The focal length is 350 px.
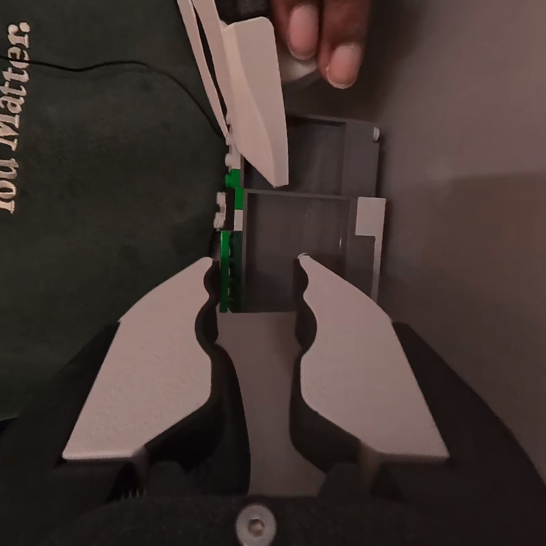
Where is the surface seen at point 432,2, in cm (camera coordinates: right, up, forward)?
(7.0, 11.8, 15.9)

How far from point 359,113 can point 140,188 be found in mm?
165

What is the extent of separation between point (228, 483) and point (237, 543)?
215mm

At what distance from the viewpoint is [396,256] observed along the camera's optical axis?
162 mm

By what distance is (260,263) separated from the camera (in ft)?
0.462

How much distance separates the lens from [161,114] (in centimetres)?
25.5

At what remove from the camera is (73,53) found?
236 millimetres

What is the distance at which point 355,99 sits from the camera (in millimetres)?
192

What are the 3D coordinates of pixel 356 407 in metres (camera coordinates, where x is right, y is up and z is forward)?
(0.017, -0.028, 0.071)

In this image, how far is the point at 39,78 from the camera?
227 mm

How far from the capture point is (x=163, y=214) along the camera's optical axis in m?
0.272

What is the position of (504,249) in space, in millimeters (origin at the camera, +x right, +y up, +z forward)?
(81, 8, 127)

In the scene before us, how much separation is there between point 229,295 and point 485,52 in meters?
0.136

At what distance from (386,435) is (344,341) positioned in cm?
2.6

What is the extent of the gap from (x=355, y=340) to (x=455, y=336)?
0.070 meters

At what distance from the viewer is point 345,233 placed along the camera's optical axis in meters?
0.148

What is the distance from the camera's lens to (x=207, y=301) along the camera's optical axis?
100 millimetres
